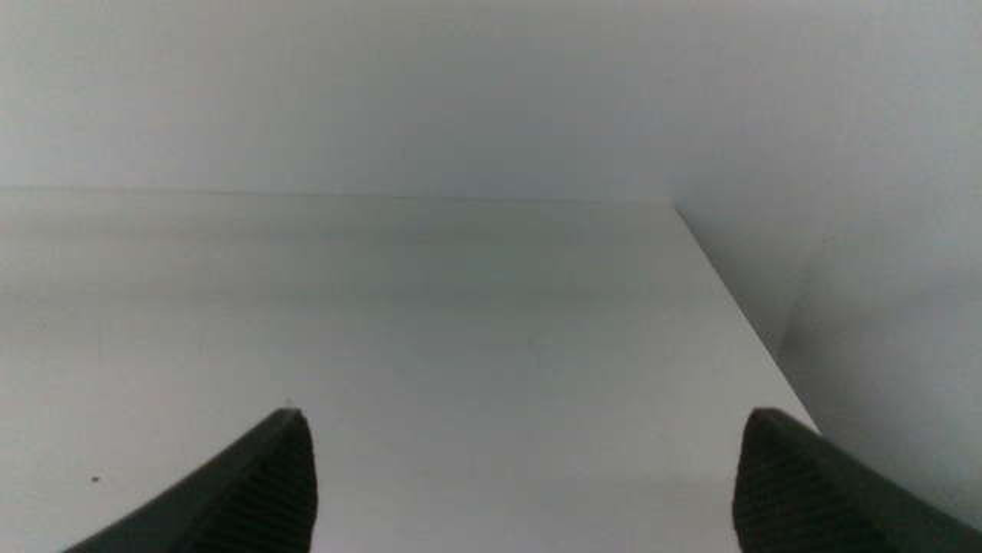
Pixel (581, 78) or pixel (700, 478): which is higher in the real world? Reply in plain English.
Of pixel (581, 78) and pixel (700, 478), pixel (581, 78) is higher.
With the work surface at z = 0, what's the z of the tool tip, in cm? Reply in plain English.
The tool tip's height over the work surface is 16.5 cm.
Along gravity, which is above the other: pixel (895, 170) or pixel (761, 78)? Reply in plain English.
The one that's higher is pixel (761, 78).
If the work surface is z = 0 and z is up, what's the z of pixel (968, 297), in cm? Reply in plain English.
Measured up from the work surface, pixel (968, 297) is at 1.6 cm.
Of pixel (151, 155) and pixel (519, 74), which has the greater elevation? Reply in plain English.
Of pixel (151, 155) and pixel (519, 74), pixel (519, 74) is higher.
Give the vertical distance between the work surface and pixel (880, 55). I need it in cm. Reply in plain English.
Relative to the work surface, the height of pixel (880, 55) is 15.0 cm.
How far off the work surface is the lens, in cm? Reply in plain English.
The lens's height over the work surface is 25.0 cm.
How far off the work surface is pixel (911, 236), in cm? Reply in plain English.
Pixel (911, 236) is 2.9 cm above the work surface.
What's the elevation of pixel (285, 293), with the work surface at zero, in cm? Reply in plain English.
Pixel (285, 293) is 0.0 cm above the work surface.
